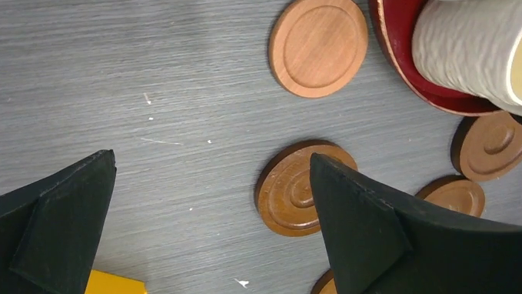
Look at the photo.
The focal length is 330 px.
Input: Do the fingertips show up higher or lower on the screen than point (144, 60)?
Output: In the picture, the fingertips appear lower than point (144, 60).
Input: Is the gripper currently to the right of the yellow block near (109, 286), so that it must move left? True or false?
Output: true
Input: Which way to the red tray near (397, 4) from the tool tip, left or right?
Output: Right, no doubt.
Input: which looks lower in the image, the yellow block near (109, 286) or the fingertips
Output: The yellow block near (109, 286) is lower in the image.
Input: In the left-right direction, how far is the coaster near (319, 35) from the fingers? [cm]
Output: It's 8.8 cm right.
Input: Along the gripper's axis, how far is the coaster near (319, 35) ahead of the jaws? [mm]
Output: About 147 mm, forward only.
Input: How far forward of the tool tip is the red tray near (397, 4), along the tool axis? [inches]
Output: 6.8 in in the pointing direction.
